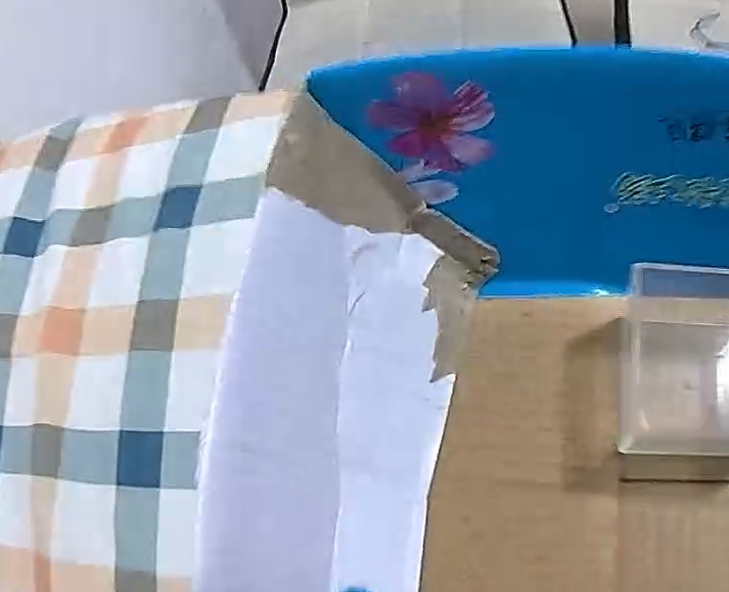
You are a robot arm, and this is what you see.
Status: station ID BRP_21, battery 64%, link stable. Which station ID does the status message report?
BRP_21

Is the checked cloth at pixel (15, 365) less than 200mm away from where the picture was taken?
No.

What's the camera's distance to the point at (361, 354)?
Around 253mm.

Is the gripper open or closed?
Can't tell; no gripper jaws are clearly visible.

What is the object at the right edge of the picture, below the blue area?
It is a clear plastic container.

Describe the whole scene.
A plaid cloth in white, orange and blue-green covers the left side, next to white paper-like material with torn brown edges. Behind it is a bright blue surface with a pink flower printed on it. A clear plastic box rests on a light brown surface at the right.

